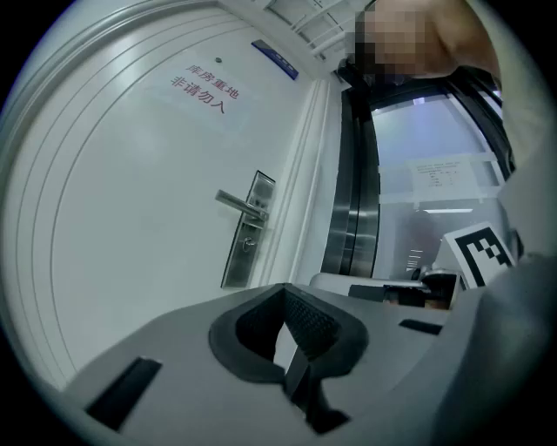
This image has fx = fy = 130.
**Question:** closest to cam between the surface at (x=350, y=212) and the surface at (x=164, y=198)?
Options: the surface at (x=164, y=198) | the surface at (x=350, y=212)
**Answer:** the surface at (x=164, y=198)

**Question:** Depth estimate for the surface at (x=225, y=214), please.
Options: 113.9 centimetres | 59.1 centimetres | 30.7 centimetres | 15.9 centimetres
**Answer:** 30.7 centimetres

**Question:** Tell me the distance between the camera and the surface at (x=177, y=142).
Options: 22.3 centimetres | 32.6 centimetres
**Answer:** 22.3 centimetres

**Question:** Report the depth value at the surface at (x=189, y=260).
Options: 25.2 centimetres | 50.2 centimetres
**Answer:** 25.2 centimetres

**Question:** How far is the surface at (x=164, y=198) to the surface at (x=189, y=260)?
Options: 43.9 centimetres | 76.5 centimetres | 25.2 centimetres | 14.5 centimetres
**Answer:** 14.5 centimetres

**Question:** how far is it the surface at (x=224, y=135) to the surface at (x=177, y=142)
Options: 8.2 centimetres | 5.7 centimetres | 17.3 centimetres | 11.9 centimetres
**Answer:** 11.9 centimetres

